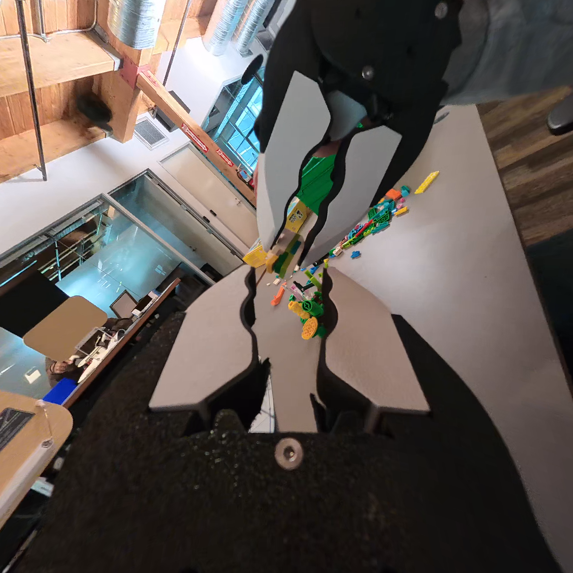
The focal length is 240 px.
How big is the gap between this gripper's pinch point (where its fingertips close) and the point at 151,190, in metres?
5.378

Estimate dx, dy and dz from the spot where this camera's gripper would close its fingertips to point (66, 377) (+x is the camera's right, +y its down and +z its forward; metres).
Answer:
(-1.551, 0.649, 1.547)

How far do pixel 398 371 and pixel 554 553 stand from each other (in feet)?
0.456

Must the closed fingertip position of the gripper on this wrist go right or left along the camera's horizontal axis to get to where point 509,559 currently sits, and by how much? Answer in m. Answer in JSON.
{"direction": "right", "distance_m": 0.034}

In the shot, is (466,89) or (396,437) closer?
(396,437)

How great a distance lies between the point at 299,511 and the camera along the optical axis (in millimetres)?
42

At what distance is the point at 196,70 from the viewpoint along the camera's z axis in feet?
13.565

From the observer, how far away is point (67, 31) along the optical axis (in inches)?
106.78

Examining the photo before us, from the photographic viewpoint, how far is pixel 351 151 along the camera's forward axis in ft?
0.438

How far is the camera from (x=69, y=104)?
3.442 meters

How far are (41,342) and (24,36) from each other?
2492 mm

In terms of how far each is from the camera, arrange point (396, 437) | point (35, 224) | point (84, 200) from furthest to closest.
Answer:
point (84, 200) > point (35, 224) > point (396, 437)

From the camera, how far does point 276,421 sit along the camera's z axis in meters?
0.293

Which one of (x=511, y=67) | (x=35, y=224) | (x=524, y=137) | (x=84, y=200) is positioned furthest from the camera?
(x=84, y=200)

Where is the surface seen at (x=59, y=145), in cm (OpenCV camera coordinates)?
(-324.5, -200.9, 343.2)

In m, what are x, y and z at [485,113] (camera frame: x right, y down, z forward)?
(1.611, -1.403, 1.950)

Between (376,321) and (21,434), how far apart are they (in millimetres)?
558

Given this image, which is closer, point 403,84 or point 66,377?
point 403,84

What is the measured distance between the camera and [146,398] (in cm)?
6.3

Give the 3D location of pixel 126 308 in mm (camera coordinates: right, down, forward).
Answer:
(-1689, 231, 2531)

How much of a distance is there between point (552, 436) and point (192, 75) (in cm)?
581.7

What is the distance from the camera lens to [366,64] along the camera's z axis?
119 mm

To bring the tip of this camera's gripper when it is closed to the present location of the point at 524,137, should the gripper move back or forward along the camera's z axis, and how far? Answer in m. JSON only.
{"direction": "forward", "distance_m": 1.291}

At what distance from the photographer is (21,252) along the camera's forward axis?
9.884 ft

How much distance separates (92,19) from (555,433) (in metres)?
4.853

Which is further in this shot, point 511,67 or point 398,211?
point 398,211

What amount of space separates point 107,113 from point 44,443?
4.950 m
